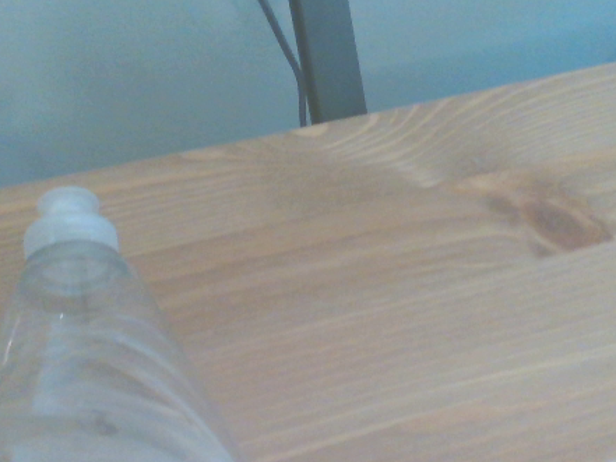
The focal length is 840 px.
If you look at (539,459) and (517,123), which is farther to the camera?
(517,123)

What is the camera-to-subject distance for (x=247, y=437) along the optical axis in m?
0.287

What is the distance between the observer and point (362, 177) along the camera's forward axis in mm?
354

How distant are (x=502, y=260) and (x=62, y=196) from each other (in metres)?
0.171

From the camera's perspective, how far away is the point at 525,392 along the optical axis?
308 mm

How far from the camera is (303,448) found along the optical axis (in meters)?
0.287

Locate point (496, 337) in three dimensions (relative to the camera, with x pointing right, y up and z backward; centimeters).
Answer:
(7.2, -4.0, -32.0)

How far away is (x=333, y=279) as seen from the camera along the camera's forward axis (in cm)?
32.5

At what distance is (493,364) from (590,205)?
0.297 ft

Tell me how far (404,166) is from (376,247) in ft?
0.143

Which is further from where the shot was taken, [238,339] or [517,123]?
[517,123]

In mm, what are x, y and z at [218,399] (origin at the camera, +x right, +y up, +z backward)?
(-31, -59, -292)

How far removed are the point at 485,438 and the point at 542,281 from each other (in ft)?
0.240

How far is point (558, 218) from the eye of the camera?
35.4cm

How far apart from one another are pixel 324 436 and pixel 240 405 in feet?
0.102

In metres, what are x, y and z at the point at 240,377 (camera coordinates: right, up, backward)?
(-0.024, -0.052, -0.299)

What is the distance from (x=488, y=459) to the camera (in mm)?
292

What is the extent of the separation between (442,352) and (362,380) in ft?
0.108

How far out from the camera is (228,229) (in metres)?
0.333

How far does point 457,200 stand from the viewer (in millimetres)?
353
